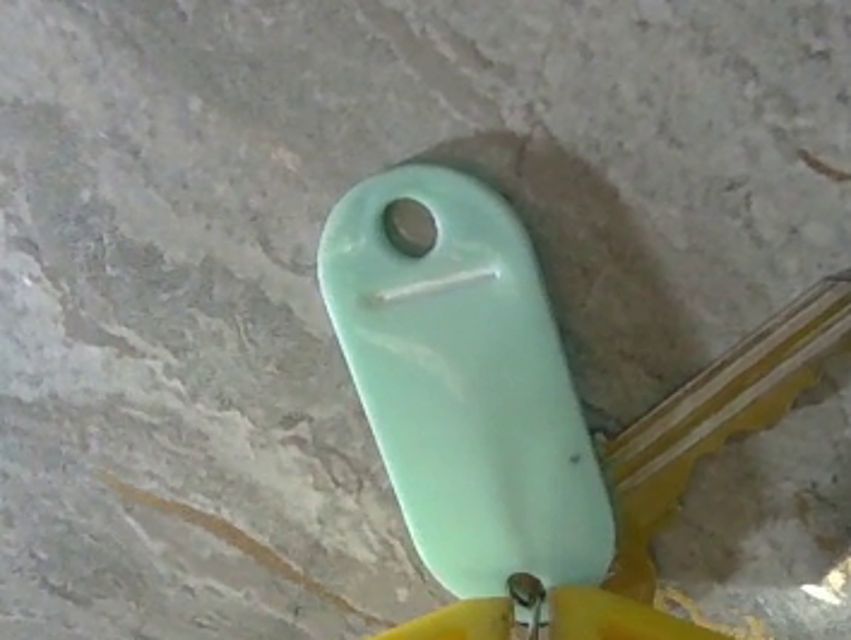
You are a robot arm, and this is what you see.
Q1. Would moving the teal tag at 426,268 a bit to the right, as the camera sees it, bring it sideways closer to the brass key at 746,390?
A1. yes

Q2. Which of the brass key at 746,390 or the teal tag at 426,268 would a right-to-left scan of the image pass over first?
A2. the brass key

